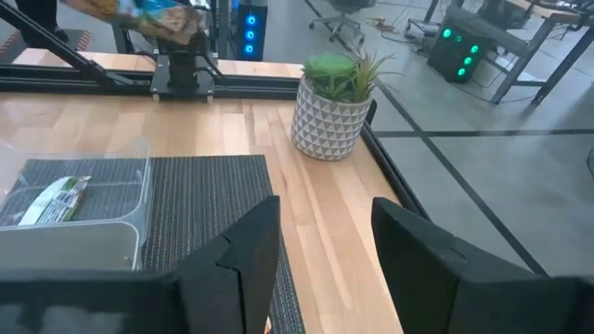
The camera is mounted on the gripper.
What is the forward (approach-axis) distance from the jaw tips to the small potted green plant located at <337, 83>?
16 inches
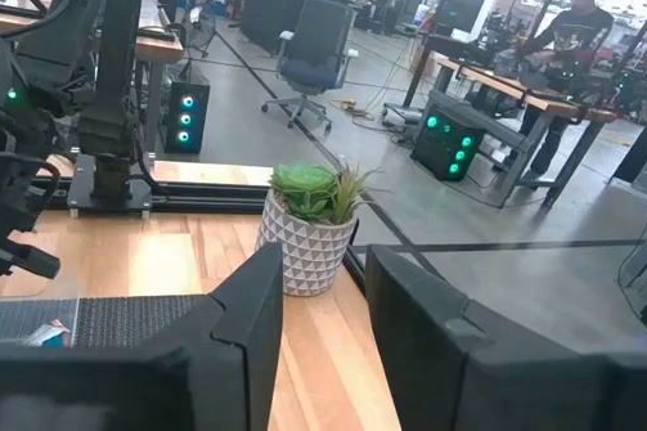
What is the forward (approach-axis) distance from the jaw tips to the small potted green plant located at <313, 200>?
16 inches
